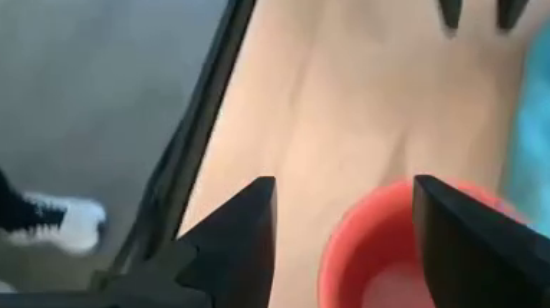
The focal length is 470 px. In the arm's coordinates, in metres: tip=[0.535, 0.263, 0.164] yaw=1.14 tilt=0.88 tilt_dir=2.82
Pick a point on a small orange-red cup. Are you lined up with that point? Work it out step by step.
Small orange-red cup: pixel (404, 285)
Spot straight below the gripper: (362, 297)
Error right in the picture: about 0.023 m
Error up in the picture: about 0.007 m
Picture right, in the arm's axes = (cos(yaw), sin(yaw)) = (cos(1.14), sin(1.14)) = (0.418, 0.909)
Picture up, in the arm's axes = (-sin(yaw), cos(yaw)) = (-0.909, 0.418)
Move = error right * picture right + error up * picture up = 0.023 * (0.418, 0.909) + 0.007 * (-0.909, 0.418) = (0.003, 0.024) m
Goal = tip + move = (0.535, 0.263) + (0.003, 0.024) = (0.538, 0.287) m
Length of the move = sqrt(0.003^2 + 0.024^2) = 0.024 m
Lined up (within 0.02 m)? 0.024 >= 0.02, so no
